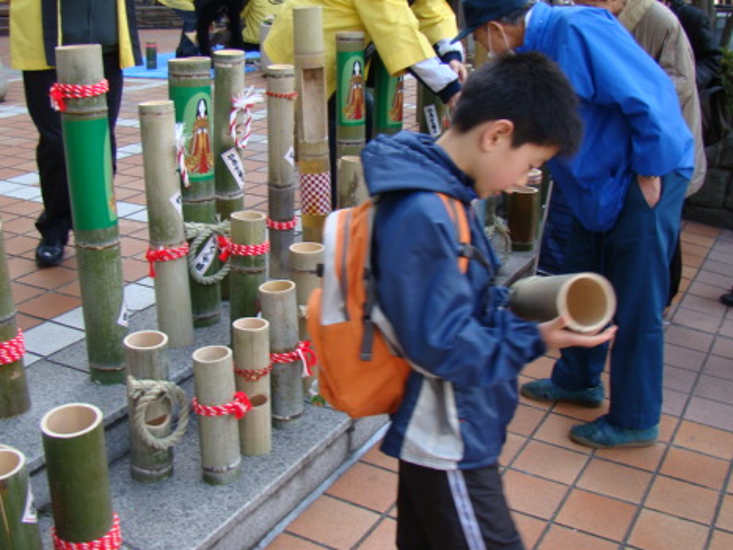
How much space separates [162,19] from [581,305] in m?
18.3

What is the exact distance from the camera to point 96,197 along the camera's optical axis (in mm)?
2730

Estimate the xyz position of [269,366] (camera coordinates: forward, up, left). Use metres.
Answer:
(2.84, -0.31, 0.32)

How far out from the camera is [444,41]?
4.14 meters

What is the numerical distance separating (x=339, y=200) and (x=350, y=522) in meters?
1.32

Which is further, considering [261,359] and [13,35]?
[13,35]

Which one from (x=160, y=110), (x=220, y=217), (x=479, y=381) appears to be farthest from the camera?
(x=220, y=217)

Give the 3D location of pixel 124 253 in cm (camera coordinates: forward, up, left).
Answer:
(439, 11, 125)

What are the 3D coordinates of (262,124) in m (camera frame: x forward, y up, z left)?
(7.44, 1.32, 0.91)

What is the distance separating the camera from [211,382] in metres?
2.57

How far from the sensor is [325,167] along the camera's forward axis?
3.43m

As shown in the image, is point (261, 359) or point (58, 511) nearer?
point (58, 511)

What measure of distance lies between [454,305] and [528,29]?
5.73 feet

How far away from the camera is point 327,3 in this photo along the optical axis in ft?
12.4

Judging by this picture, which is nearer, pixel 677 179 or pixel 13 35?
pixel 677 179

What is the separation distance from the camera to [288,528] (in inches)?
109

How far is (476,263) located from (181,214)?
1502 mm

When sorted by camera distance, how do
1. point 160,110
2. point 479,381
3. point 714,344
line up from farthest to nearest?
point 714,344, point 160,110, point 479,381

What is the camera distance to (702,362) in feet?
13.3

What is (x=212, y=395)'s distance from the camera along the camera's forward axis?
8.45 feet

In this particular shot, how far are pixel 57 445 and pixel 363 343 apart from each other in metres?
0.86

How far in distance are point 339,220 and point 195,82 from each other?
1584mm

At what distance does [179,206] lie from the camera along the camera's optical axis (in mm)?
2893
